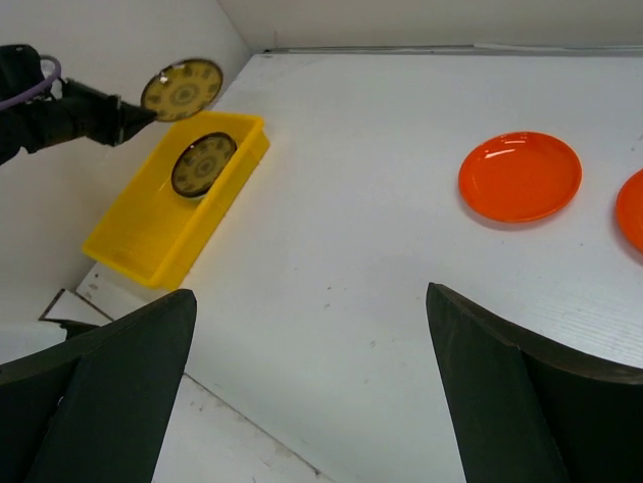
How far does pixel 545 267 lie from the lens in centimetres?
47.7

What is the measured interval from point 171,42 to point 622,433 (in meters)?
1.026

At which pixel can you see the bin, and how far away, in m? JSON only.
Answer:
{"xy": [149, 240], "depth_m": 0.790}

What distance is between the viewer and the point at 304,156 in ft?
2.429

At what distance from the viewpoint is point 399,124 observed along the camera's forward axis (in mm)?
689

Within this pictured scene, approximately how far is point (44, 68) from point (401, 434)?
2.063ft

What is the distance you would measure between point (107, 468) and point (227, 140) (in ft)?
2.518

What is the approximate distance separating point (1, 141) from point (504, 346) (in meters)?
0.553

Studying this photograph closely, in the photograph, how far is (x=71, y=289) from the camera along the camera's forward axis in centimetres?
82.9

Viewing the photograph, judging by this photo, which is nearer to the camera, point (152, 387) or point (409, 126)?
point (152, 387)

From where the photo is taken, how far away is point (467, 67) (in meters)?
0.695

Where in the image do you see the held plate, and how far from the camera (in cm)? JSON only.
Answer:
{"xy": [182, 89], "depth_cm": 68.4}

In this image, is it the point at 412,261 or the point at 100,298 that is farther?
the point at 100,298

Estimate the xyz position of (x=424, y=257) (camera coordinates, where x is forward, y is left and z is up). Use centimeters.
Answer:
(54.5, -13.9, -2.2)

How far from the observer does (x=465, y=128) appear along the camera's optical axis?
630 mm

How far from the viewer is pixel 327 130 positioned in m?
0.753

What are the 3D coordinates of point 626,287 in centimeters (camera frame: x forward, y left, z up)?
(43.2, -33.2, -5.0)

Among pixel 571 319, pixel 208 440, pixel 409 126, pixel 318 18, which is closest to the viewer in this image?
pixel 571 319

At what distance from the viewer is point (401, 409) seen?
0.459 m
